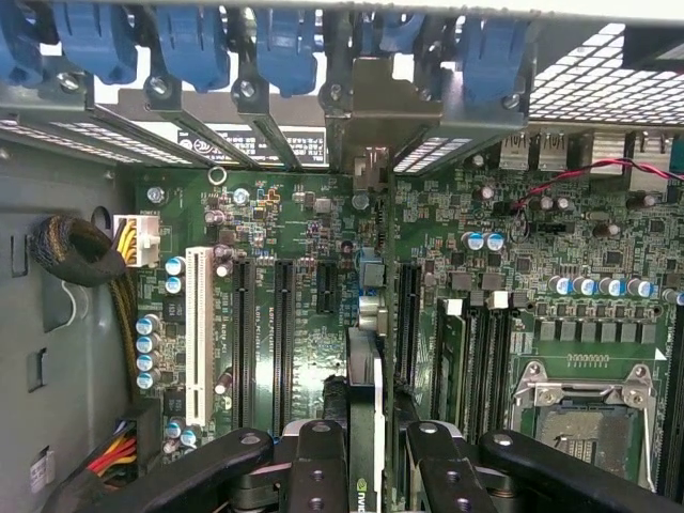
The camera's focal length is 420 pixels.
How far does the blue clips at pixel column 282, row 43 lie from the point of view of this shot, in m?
0.081 metres

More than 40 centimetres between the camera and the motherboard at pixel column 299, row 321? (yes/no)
no

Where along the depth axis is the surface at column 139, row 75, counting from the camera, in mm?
94 millimetres

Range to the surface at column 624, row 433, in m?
0.218 metres

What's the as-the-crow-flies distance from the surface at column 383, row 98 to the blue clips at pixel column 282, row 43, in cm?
2.7 centimetres

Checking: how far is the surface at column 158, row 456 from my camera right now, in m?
0.207 metres

